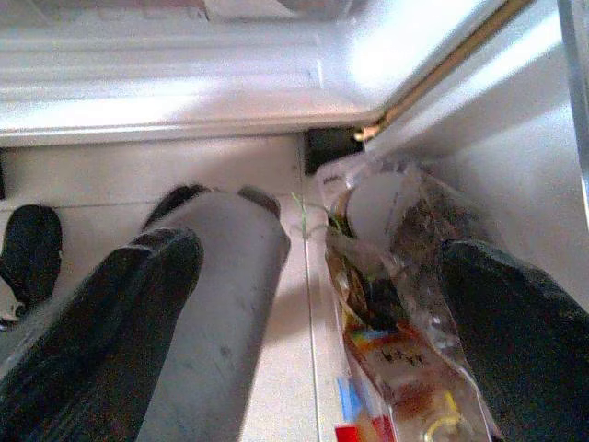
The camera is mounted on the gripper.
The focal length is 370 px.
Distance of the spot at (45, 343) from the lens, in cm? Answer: That's 5.7cm.
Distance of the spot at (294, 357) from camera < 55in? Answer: yep
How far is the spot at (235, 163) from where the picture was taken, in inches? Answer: About 20.2in from the camera.
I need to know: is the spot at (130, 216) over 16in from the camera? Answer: yep
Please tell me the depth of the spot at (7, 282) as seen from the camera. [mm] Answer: That's 509mm.
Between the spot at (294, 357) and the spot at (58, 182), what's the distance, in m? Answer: It comes to 0.434m.
